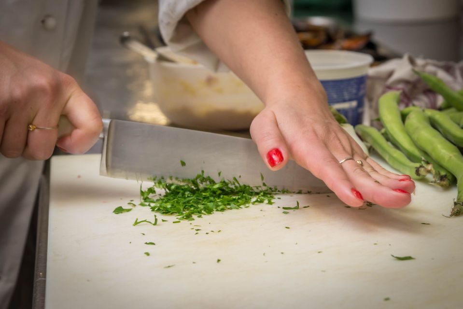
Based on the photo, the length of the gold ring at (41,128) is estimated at 1 inch.
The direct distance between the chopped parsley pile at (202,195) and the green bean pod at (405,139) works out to 8 inches.
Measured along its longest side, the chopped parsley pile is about 6 inches.
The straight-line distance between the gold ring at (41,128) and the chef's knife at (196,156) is 5 inches.
